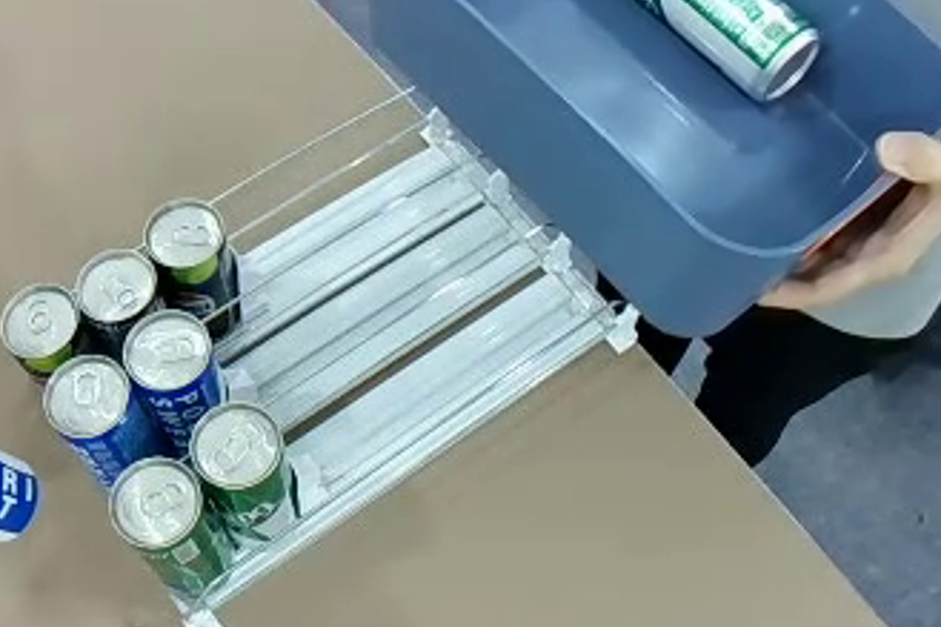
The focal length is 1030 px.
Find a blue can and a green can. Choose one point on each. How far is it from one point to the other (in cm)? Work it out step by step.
Blue can: pixel (92, 410), depth: about 55.7 cm
Green can: pixel (238, 448), depth: about 55.6 cm
Gap in the image plane: about 8.9 cm
Depth gap = 55.7 - 55.6 = 0.1 cm
Distance = sqrt(gap in the image plane^2 + depth gap^2) = sqrt(8.9^2 + 0.1^2) = 8.9 cm
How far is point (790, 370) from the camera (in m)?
0.968
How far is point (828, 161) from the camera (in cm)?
56.4
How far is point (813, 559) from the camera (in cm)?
70.4
